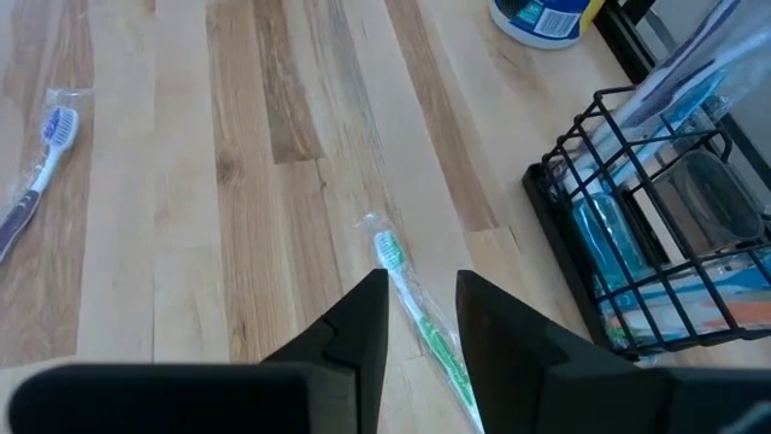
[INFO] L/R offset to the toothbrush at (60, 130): 9.6 in to the left.
